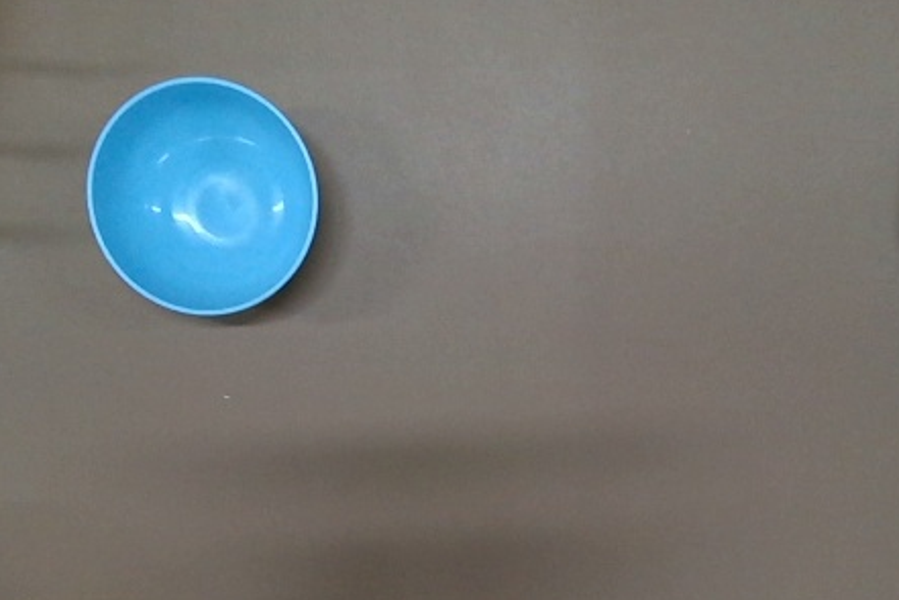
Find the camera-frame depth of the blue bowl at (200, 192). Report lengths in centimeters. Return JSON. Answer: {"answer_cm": 49.3}
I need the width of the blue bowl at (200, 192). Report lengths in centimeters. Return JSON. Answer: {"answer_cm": 13.5}
